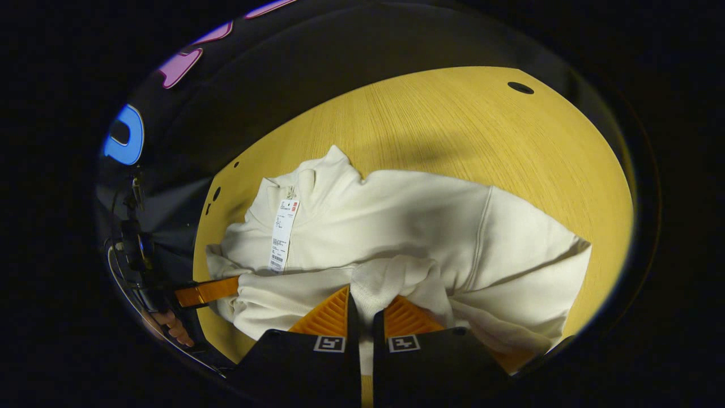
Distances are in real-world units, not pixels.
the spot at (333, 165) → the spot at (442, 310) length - 22.2 cm
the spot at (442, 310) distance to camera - 9.5 cm
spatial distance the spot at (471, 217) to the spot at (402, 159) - 11.4 cm
